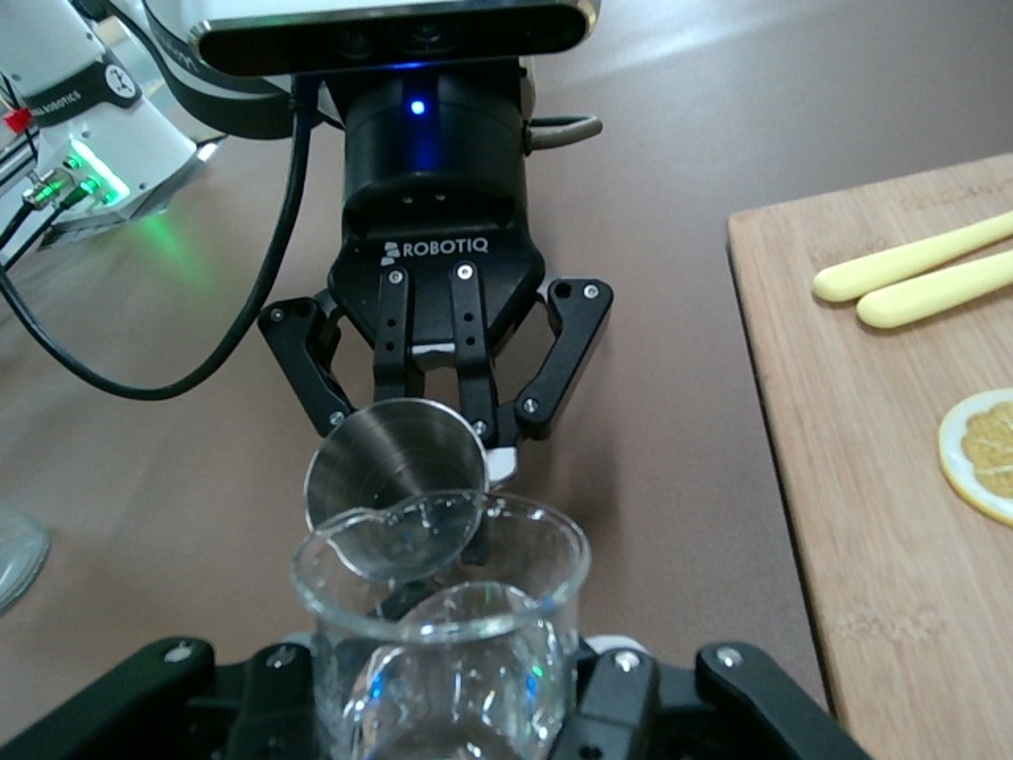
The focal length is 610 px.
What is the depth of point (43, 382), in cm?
55.4
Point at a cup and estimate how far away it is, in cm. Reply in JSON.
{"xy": [440, 594], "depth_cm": 14.1}
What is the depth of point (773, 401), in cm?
26.6
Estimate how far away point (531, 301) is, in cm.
23.7
